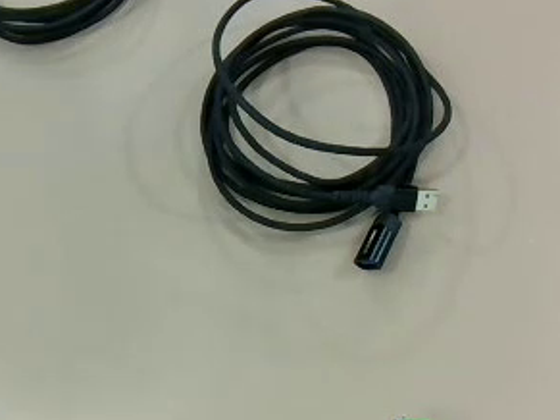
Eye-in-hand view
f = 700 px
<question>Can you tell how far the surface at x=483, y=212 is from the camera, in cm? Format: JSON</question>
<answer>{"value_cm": 39}</answer>
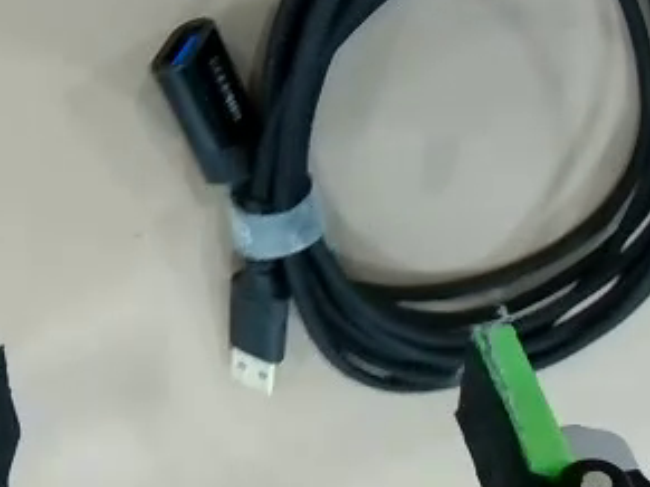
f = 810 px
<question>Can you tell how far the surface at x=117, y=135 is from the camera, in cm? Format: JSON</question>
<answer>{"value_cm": 16}</answer>
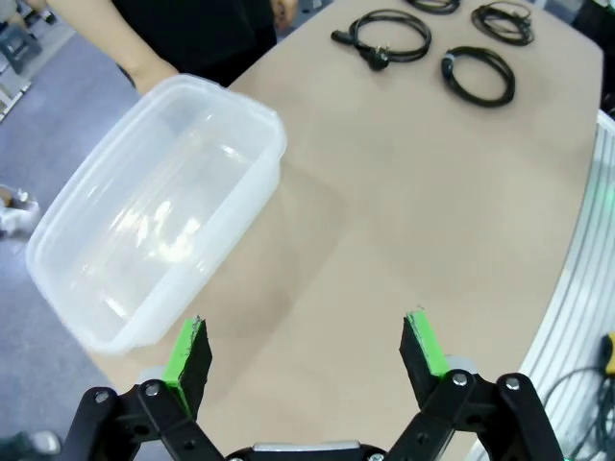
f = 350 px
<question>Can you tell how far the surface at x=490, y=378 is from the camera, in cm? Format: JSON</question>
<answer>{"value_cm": 36}</answer>
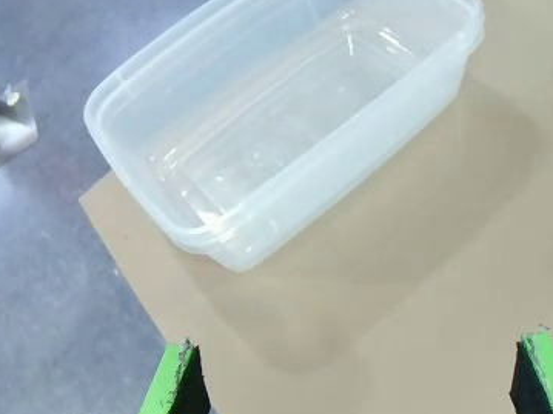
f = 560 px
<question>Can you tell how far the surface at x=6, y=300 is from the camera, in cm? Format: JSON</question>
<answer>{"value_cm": 165}</answer>
